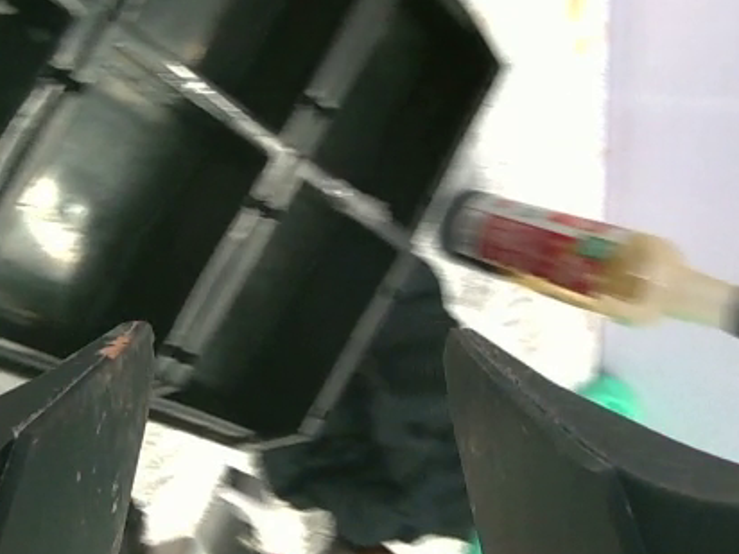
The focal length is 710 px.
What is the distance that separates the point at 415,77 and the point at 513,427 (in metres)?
0.435

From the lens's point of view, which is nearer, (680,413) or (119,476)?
(119,476)

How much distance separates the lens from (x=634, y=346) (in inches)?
32.29

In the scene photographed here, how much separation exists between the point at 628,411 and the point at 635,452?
810 mm

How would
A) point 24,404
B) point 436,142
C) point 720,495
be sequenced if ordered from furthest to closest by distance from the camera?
point 436,142 > point 24,404 > point 720,495

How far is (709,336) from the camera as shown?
747 mm

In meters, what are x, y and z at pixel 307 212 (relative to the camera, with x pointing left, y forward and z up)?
(0.043, 0.478, 0.044)

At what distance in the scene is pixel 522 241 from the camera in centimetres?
52.5

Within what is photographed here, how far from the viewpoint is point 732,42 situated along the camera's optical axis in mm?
617

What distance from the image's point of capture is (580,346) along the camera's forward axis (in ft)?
2.629

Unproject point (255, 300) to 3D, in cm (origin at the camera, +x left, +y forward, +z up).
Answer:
(7.8, 47.6, -1.6)

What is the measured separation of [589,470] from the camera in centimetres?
7.9

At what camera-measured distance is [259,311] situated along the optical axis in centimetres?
48.0

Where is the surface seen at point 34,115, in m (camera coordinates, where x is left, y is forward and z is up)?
(0.139, 0.279, 0.067)

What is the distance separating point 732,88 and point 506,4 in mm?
220

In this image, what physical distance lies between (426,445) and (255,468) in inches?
5.13

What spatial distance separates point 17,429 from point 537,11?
596 millimetres

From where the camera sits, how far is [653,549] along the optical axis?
0.064 m

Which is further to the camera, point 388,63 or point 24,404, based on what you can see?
point 388,63

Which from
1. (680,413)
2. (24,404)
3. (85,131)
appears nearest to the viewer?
(24,404)

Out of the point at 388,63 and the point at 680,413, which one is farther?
the point at 680,413

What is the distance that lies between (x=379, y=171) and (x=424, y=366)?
16.0 cm

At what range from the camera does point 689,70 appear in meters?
0.652
